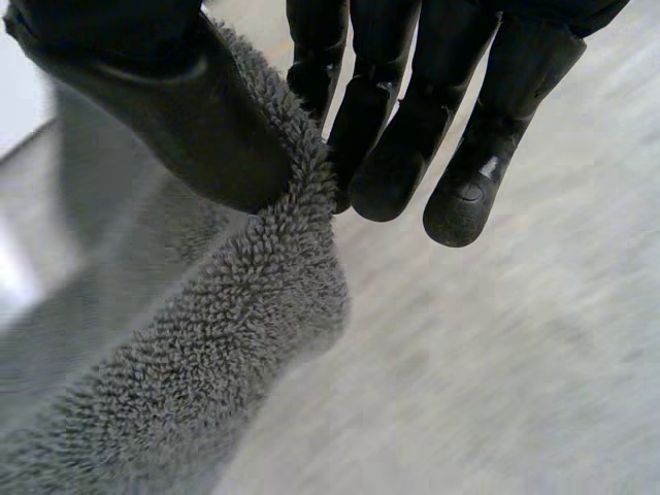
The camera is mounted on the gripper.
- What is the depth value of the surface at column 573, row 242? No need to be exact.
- around 53 cm
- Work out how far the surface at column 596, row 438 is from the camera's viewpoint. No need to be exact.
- around 47 cm
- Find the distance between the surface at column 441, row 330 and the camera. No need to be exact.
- around 54 cm
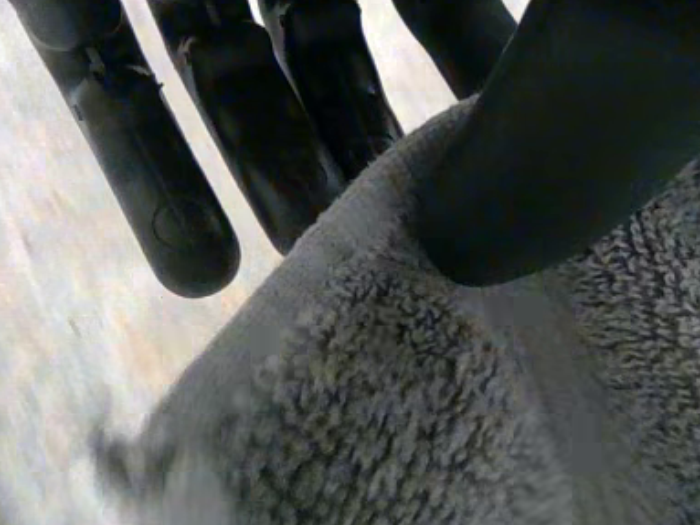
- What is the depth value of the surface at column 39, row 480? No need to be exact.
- around 65 cm
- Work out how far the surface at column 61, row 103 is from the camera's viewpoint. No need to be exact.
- around 73 cm
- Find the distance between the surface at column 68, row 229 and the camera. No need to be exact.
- around 70 cm
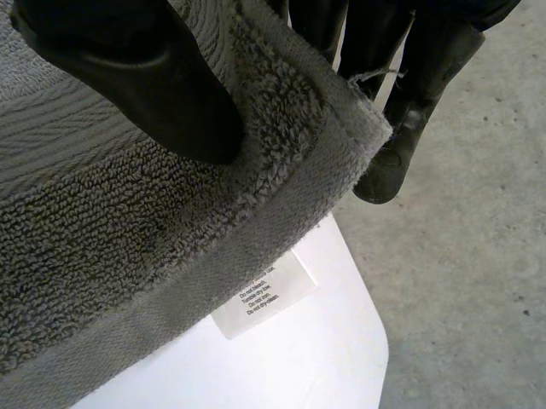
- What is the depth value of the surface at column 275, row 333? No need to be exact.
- around 33 cm
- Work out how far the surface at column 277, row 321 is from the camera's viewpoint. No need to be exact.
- around 34 cm
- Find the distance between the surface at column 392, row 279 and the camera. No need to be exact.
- around 57 cm
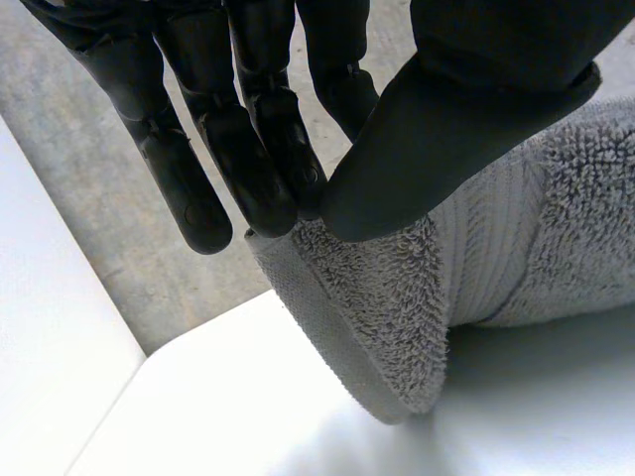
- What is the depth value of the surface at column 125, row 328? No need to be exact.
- around 59 cm
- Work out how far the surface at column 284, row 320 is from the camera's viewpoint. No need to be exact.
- around 50 cm
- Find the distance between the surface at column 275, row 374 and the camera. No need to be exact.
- around 38 cm
